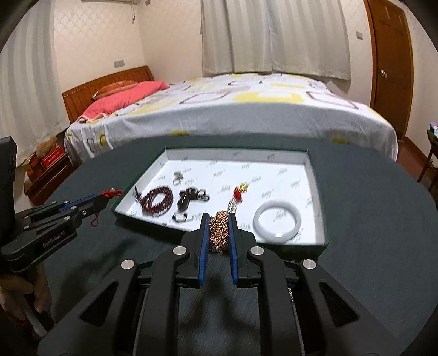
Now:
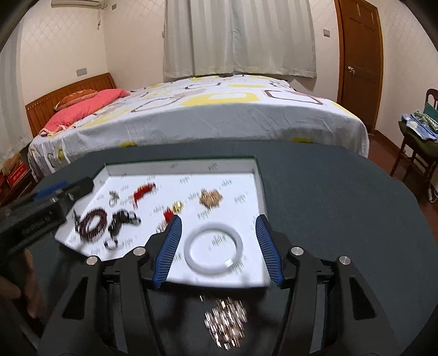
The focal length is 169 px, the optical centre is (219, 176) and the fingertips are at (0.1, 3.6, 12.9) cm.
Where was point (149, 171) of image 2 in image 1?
[211, 156]
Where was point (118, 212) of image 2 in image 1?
[187, 190]
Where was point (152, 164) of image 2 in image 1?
[215, 151]
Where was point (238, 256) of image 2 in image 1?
[297, 227]
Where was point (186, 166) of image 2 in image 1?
[247, 154]
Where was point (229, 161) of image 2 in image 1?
[285, 153]
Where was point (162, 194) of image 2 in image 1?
[226, 176]
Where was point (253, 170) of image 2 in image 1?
[304, 162]
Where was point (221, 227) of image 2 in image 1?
[284, 205]
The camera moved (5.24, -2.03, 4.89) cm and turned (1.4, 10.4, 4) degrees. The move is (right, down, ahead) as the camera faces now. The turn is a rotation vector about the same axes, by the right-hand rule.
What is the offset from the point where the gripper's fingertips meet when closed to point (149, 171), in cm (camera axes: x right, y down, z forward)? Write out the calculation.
Same point in image 1: (211, 156)
Lens distortion: too large to triangulate
Estimated depth: about 31.5 cm
Right of the camera: about -13.8 cm
Down from the camera: about -1.1 cm
From the fingertips = (right, down, depth) - fingertips = (-13.8, -1.1, 31.5) - (0.1, 3.6, 12.9) = (-13.9, -4.7, 18.6) cm
Between the fingers? no
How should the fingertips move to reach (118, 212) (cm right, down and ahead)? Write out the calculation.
Same point in image 1: (187, 190)
Lens distortion: too large to triangulate
Estimated depth: about 22.2 cm
Right of the camera: about -15.4 cm
Down from the camera: about 5.6 cm
From the fingertips = (right, down, depth) - fingertips = (-15.4, 5.6, 22.2) - (0.1, 3.6, 12.9) = (-15.5, 2.0, 9.3) cm
Between the fingers? no
